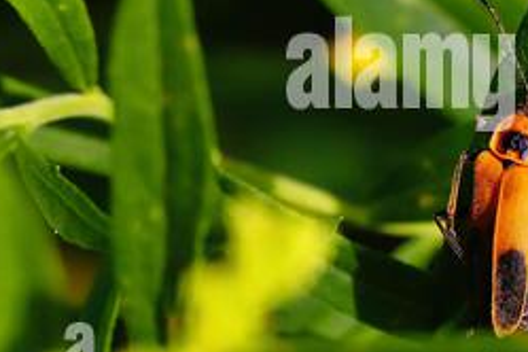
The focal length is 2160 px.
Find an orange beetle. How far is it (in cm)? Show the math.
Position in the image: (516, 208)
Opposite edges: (490, 5), (503, 336)
Size in pixels = sqrt((503 - 490)^2 + (336 - 5)^2) = 331 px
Actual size: about 1.7 cm
Depth = focal length * actual size / size in pixels = 2160 * 1.7 / 331 = 11.1 cm
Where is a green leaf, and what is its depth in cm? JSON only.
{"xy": [157, 117], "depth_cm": 9.4}
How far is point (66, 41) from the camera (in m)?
0.11
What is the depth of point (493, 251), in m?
0.11
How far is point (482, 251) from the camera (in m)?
0.11
